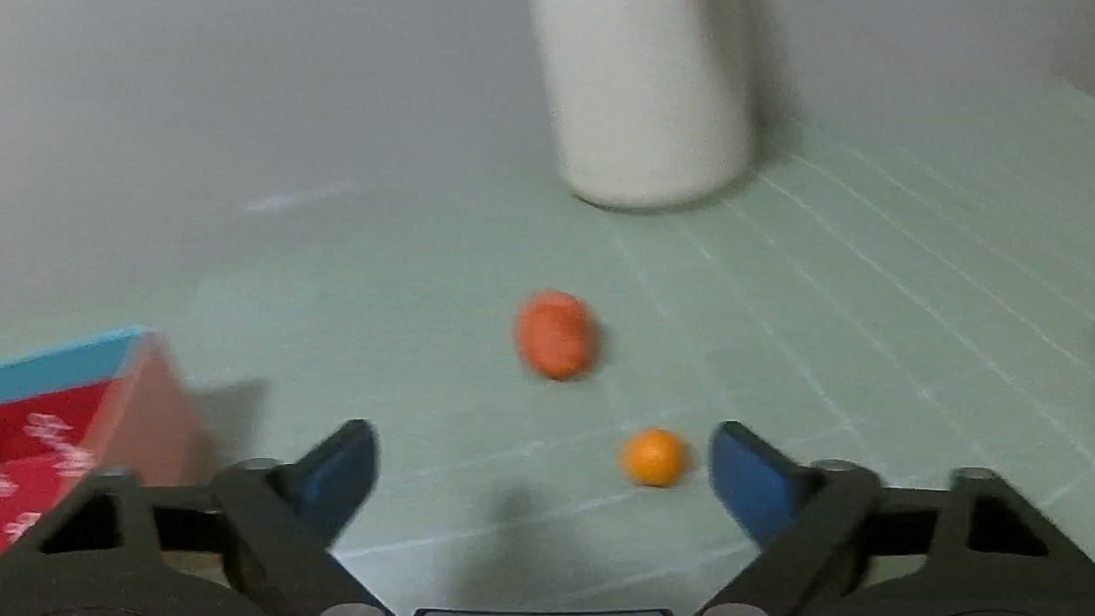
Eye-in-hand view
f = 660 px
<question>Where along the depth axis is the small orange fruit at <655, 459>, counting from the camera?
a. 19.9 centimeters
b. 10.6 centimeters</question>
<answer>a</answer>
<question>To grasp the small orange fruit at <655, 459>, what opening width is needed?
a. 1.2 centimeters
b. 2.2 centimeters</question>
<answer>b</answer>
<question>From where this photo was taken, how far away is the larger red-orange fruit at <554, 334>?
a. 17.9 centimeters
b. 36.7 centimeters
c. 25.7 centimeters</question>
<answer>c</answer>
